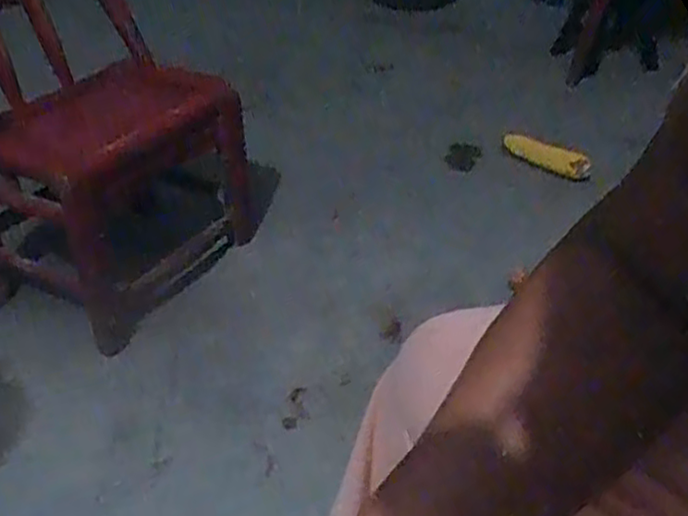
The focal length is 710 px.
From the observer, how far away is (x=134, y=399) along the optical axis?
1106 millimetres

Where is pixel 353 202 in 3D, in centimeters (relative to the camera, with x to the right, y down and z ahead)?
(1.9, -10.8, 136.5)

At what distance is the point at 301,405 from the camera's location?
990 millimetres

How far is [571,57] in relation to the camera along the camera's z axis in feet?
6.348

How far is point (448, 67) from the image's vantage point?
138.8 cm

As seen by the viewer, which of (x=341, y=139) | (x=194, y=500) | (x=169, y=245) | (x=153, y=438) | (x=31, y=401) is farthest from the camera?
(x=341, y=139)

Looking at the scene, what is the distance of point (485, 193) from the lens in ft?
4.814

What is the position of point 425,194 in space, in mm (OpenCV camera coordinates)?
(163, -126, 1408)

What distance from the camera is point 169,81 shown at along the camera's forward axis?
869 millimetres

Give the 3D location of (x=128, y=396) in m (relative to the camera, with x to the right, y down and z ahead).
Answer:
(-0.334, 0.214, 1.097)

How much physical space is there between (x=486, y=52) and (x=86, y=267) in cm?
92.8

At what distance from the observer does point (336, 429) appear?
94.3 cm

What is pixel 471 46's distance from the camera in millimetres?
1448

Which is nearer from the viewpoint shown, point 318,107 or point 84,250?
point 84,250

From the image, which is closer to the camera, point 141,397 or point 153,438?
point 153,438

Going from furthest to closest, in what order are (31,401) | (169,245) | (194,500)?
(169,245)
(31,401)
(194,500)

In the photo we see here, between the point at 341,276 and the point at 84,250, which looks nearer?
the point at 84,250

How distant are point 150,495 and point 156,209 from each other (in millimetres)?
432

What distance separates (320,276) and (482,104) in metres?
0.542

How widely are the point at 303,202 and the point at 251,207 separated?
0.105 meters

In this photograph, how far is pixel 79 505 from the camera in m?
0.850

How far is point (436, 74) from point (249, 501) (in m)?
0.875

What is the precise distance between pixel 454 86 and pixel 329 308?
0.522m
